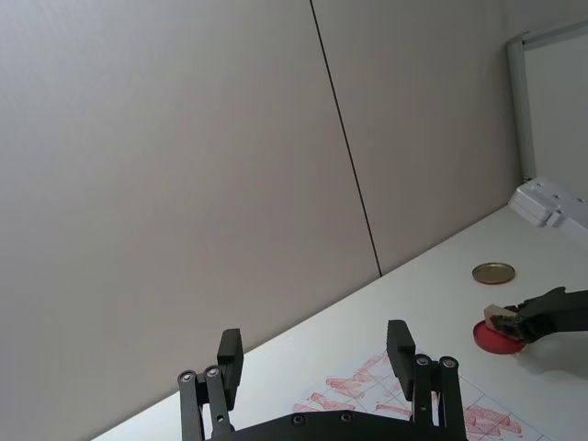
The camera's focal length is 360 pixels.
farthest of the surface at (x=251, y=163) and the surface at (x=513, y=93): the surface at (x=513, y=93)
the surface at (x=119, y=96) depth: 471 millimeters
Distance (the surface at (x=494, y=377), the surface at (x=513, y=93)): 685 millimeters
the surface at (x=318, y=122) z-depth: 616 millimeters
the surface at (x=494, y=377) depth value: 429 millimeters
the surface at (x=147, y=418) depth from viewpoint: 501 millimeters
